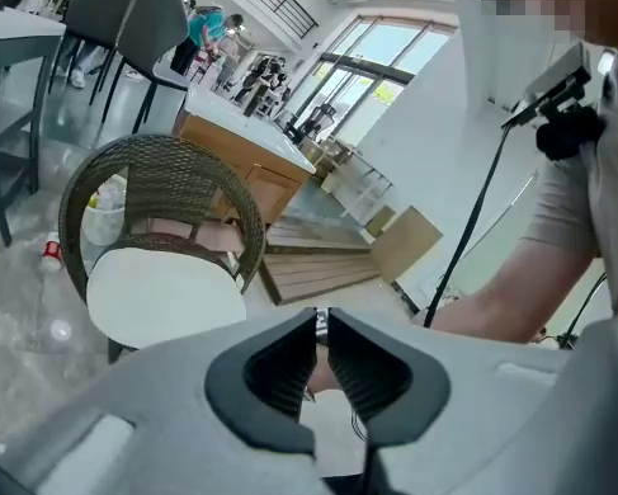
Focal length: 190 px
- depth reading for the cushion (centimeters): 43
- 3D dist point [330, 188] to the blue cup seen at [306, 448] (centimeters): not in this picture
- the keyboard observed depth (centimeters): no keyboard visible
